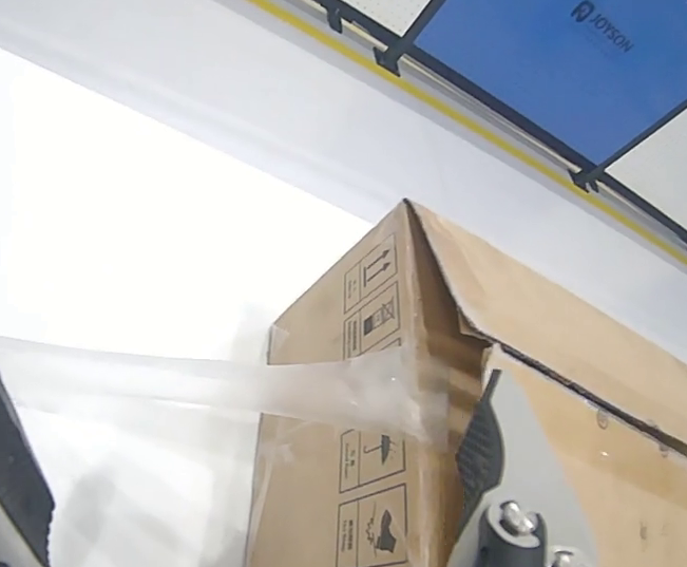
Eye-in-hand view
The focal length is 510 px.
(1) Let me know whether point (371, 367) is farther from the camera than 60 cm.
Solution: No
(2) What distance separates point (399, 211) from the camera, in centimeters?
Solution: 31.7 cm
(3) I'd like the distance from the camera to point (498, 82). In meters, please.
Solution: 2.757 m
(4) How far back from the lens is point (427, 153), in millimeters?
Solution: 2334 mm
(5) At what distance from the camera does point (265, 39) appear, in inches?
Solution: 79.8 in
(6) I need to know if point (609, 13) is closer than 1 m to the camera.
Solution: No
